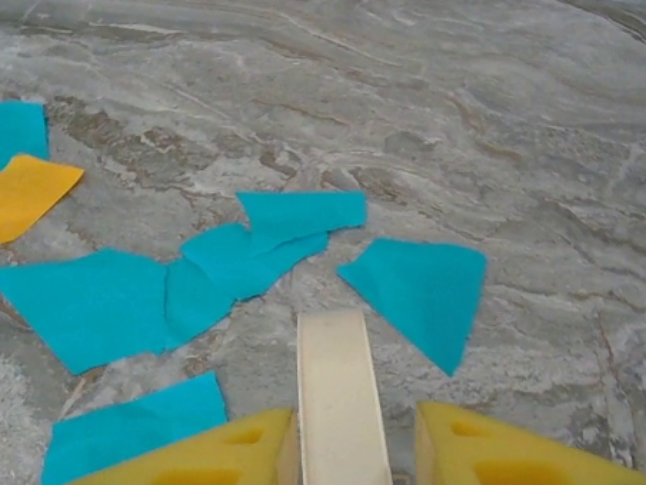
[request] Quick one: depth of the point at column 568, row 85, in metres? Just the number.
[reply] 0.384
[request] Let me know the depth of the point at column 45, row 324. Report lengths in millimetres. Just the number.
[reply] 283
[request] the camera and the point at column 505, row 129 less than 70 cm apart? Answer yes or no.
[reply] yes
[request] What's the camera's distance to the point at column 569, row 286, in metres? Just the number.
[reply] 0.300
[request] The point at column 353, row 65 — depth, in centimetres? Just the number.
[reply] 38.9
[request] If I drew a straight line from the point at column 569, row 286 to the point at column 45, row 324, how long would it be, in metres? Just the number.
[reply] 0.273
